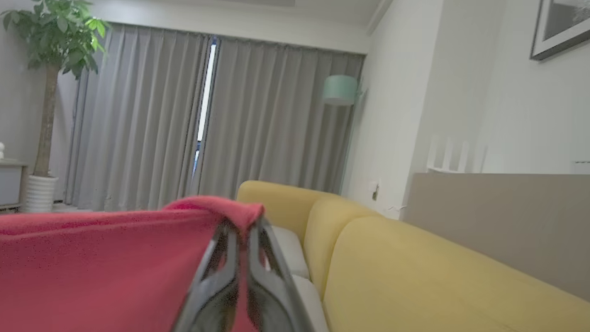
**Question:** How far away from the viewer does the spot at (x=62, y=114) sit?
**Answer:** 333 cm

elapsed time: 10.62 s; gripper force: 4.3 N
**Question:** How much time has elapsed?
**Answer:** 10.62 s

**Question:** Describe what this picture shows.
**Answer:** A gripper holds a piece of red fabric in a living room with a yellow sofa, closed grey curtains, a potted plant and a teal lamp.

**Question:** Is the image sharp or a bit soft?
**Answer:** It's a bit soft, with some blur across the scene.

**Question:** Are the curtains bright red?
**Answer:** No, the curtains are grey.

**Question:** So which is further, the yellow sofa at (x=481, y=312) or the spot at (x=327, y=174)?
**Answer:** the spot at (x=327, y=174)

